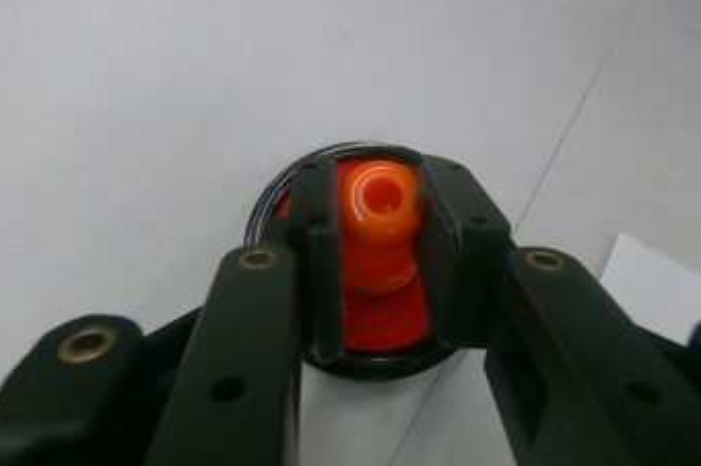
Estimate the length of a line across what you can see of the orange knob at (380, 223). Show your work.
Actual span ≈ 3.0 cm
Endpoints: (380, 161), (380, 291)
Span in pixels = 291 - 161 = 130 px
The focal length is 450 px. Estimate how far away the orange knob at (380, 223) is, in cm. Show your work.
Depth = focal length × actual span / span in pixels = 450 × 3.0 / 130 = 10.4 cm
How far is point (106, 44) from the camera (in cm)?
16.0
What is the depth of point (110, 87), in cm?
15.3
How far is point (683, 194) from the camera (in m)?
0.15
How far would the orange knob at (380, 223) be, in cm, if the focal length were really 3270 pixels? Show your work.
Depth = focal length × actual span / span in pixels = 3270 × 3.0 / 130 = 75.5 cm
